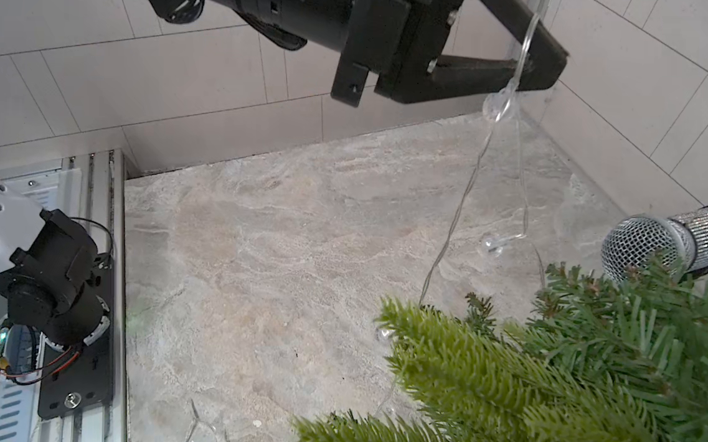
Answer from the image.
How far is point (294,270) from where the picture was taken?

Around 22.4 inches.

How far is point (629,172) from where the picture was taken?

Around 26.0 inches.

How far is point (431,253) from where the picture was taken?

Around 23.7 inches.

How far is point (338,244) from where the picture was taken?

Around 23.8 inches.

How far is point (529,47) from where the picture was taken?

Around 7.8 inches.

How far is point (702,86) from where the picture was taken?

Around 21.4 inches.

